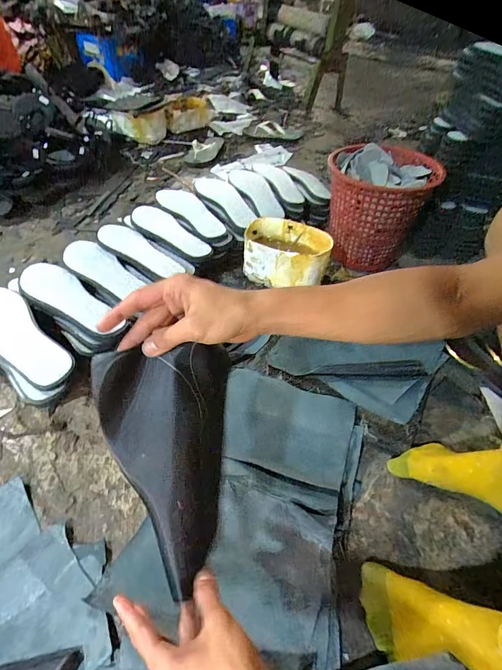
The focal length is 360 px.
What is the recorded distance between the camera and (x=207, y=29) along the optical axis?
196.6 centimetres

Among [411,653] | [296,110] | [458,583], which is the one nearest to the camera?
[411,653]

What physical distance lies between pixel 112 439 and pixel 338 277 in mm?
725

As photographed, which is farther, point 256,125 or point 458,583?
point 256,125

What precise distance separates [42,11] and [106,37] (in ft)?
0.850

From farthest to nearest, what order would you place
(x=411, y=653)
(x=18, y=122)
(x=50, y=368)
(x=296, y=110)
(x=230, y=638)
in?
(x=296, y=110) → (x=18, y=122) → (x=50, y=368) → (x=411, y=653) → (x=230, y=638)

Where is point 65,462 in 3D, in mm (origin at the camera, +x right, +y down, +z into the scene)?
(-300, 206, 577)

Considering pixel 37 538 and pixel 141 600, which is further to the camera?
pixel 37 538

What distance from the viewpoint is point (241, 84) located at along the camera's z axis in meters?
1.896

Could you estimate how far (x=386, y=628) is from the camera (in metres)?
0.434

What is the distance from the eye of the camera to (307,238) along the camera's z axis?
84.9cm

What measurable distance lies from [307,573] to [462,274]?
40.7cm

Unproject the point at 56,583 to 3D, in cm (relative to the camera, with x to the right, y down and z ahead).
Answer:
(-26.1, 33.3, 47.7)

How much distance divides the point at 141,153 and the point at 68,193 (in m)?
0.406

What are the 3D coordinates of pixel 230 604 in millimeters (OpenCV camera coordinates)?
(-26, 340, 450)

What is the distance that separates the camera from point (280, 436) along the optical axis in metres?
0.601

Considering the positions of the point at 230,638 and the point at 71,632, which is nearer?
the point at 230,638

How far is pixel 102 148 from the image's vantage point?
128.7cm

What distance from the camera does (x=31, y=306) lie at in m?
0.662

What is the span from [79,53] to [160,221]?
160.3cm

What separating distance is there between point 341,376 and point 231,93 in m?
1.757

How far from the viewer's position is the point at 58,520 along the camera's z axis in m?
0.518

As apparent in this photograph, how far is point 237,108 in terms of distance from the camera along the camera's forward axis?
5.767 ft
